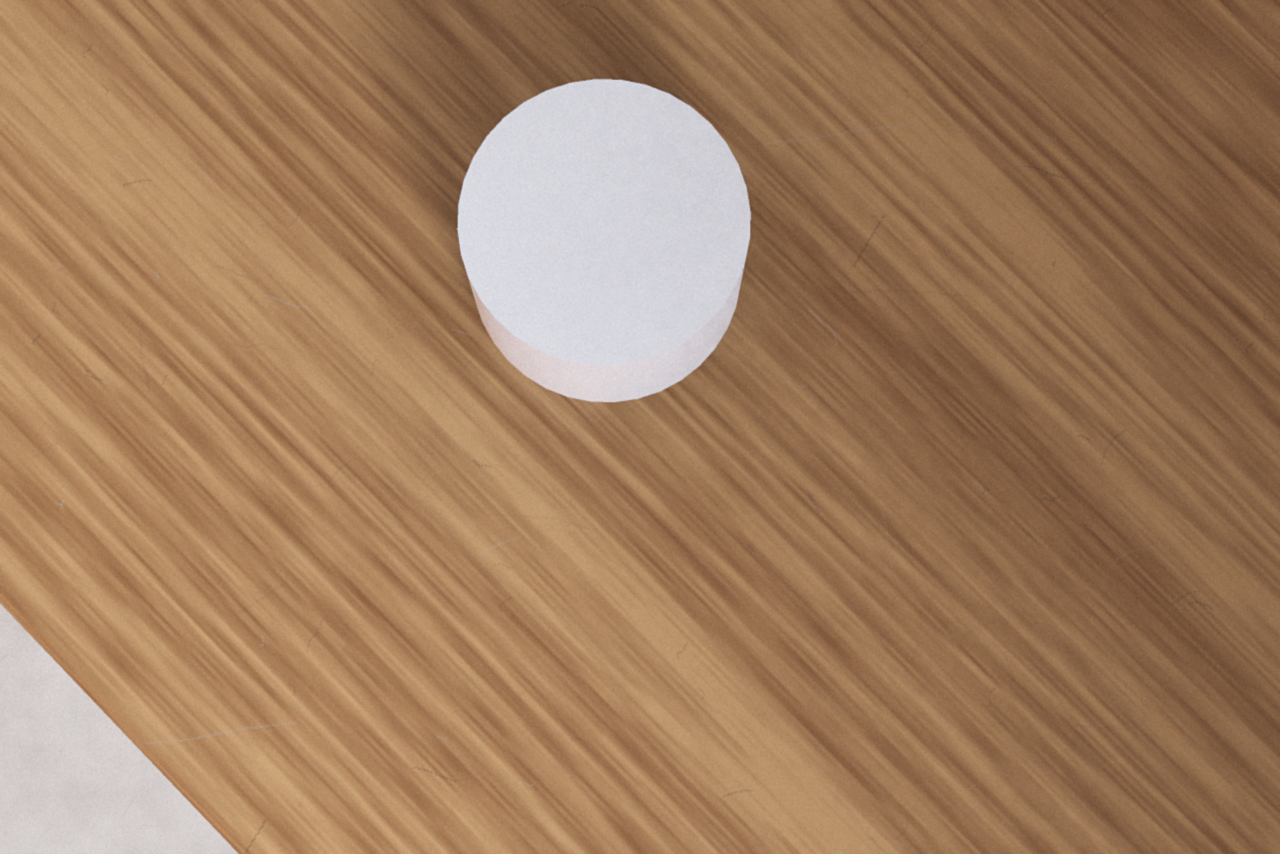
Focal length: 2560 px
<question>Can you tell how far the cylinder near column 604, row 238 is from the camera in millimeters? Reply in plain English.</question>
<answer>The distance between the lens and the cylinder near column 604, row 238 is 473 mm.</answer>
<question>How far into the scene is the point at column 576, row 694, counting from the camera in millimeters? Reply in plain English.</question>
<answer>Looking through the camera, the point at column 576, row 694 is about 503 mm away.</answer>
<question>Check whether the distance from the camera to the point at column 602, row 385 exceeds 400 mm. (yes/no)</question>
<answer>Yes.</answer>
